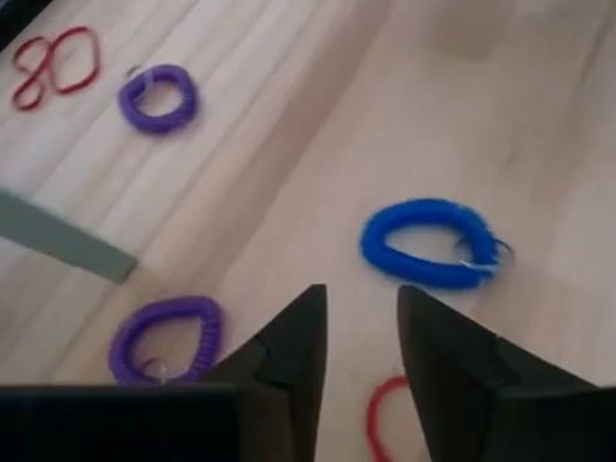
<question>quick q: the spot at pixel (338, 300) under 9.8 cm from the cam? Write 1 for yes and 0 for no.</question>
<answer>0</answer>
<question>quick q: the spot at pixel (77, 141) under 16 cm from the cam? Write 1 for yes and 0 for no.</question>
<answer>0</answer>
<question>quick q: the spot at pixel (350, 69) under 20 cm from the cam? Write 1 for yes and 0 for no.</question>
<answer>0</answer>
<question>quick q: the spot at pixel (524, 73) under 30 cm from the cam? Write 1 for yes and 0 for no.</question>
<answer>1</answer>
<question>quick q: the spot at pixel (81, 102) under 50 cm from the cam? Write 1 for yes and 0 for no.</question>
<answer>1</answer>
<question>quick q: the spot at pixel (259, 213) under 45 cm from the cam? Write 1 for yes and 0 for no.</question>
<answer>1</answer>
